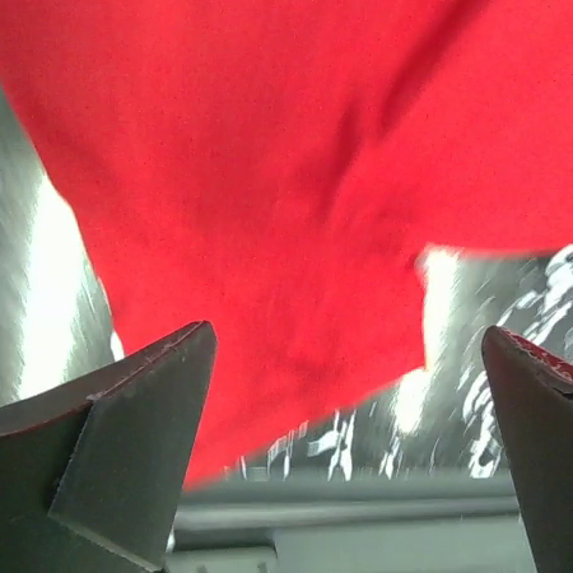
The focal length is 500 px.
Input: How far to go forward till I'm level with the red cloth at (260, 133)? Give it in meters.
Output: 0.150 m.
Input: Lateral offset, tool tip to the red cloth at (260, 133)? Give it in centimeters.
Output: Left: 5.0 cm.
